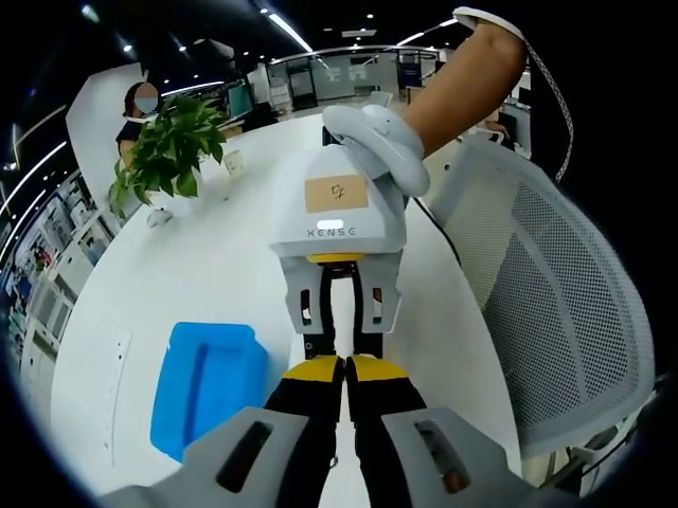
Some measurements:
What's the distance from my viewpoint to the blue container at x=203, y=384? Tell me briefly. It's 20.2 cm away.
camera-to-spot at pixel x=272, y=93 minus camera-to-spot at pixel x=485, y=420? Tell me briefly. The spot at pixel x=272, y=93 is farther by 492.6 cm.
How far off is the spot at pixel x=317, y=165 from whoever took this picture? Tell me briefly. Somewhere near 9.1 cm.
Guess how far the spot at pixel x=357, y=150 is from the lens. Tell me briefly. Looks like 9.3 cm.
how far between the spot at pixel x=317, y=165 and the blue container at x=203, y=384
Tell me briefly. About 27.9 cm, straight-line.
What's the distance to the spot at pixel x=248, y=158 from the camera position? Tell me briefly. Looks like 82.6 cm.
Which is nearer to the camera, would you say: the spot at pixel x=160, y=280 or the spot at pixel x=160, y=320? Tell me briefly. Closer: the spot at pixel x=160, y=320
